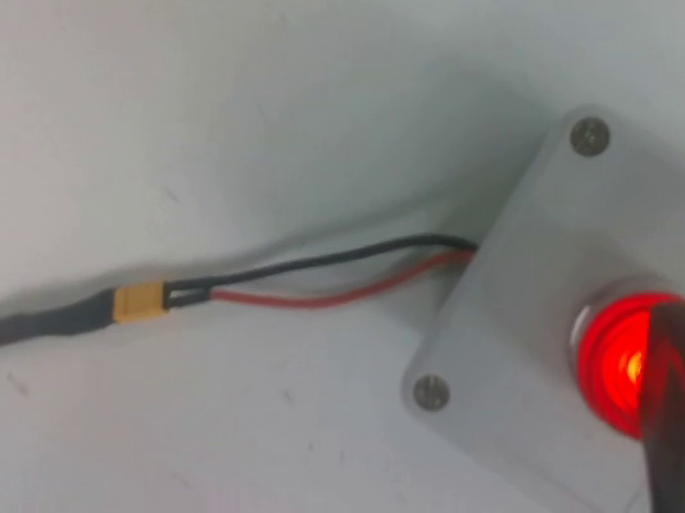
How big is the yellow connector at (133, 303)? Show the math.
Actual size ~ 1.5 cm
Opposite edges: (114, 306), (162, 299)
Apparent size = sqrt((162 - 114)**2 + (306 - 299)**2) = 49 px
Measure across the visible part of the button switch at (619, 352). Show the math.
Actual size ~ 2.3 cm
Opposite edges: (598, 416), (639, 292)
Apparent size = sqrt((639 - 598)**2 + (416 - 292)**2) = 131 px
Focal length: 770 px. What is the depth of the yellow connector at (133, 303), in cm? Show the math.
Depth = focal length * actual size / apparent size = 770 * 1.5 / 49 = 23.6 cm
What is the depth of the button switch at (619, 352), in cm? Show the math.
Depth = focal length * actual size / apparent size = 770 * 2.3 / 131 = 13.5 cm
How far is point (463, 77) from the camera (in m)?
0.223
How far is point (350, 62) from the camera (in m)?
0.229
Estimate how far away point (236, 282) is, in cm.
23.4
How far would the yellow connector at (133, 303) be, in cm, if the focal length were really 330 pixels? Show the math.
Depth = focal length * actual size / apparent size = 330 * 1.5 / 49 = 10.1 cm
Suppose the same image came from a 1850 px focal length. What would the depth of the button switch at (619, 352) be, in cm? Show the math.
Depth = focal length * actual size / apparent size = 1850 * 2.3 / 131 = 32.5 cm
